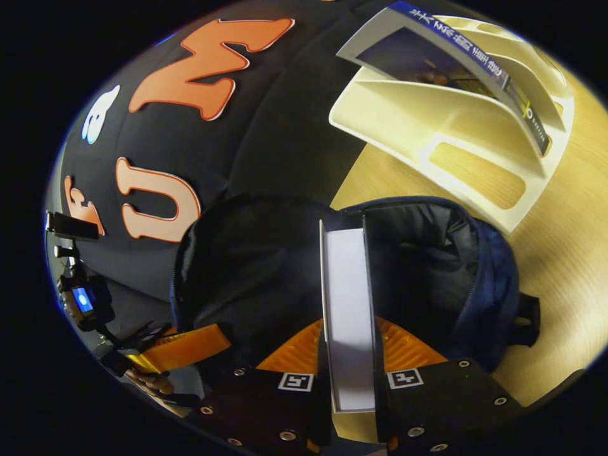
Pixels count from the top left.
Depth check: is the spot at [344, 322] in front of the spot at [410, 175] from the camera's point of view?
yes
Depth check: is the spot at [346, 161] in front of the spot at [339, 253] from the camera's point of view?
no
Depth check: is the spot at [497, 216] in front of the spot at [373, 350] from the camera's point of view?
no
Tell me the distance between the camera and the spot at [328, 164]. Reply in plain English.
The spot at [328, 164] lies at roughly 0.509 m from the camera.
